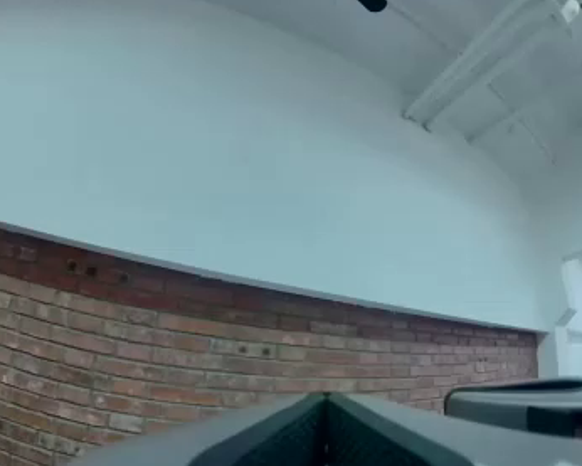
### Which would the camera see as farther away: the surface at <349, 86> or the surface at <500, 197>? Reply in plain English.
The surface at <500, 197> lies farther out.

### Tell me how far into the scene the surface at <364, 76> sits, measured from the camera. Use metres. Reply in plain English.
It's 1.47 m away.

### What's farther from the viewpoint: the surface at <460, 71> or the surface at <534, 227>? Reply in plain English.
My answer is the surface at <534, 227>.

### Depth reading at the surface at <217, 189>, in metres? Reply in plain English.
Looks like 0.85 m.

### Give me the depth of the surface at <460, 113>. Use metres. Reply in plain English.
Close to 1.67 m.

